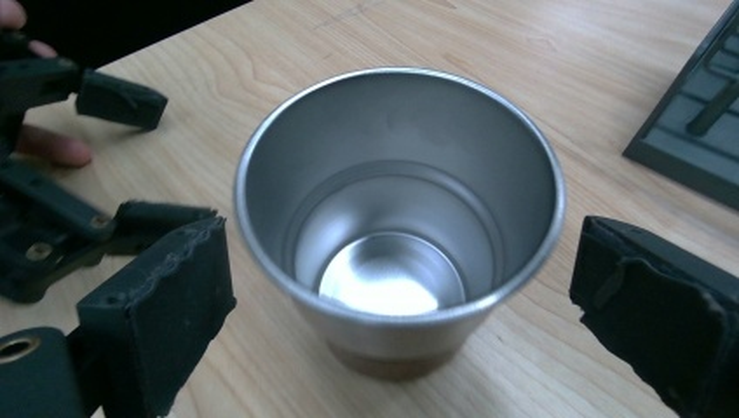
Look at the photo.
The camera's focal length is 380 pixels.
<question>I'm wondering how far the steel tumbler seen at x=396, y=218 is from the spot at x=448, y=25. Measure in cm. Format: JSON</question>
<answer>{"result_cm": 19.4}</answer>
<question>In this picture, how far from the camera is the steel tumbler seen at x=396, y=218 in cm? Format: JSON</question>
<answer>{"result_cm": 15.2}</answer>
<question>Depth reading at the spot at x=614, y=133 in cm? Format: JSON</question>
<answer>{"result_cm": 20.9}</answer>
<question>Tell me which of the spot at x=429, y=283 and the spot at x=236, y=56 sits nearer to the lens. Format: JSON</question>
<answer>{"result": "spot at x=429, y=283"}</answer>
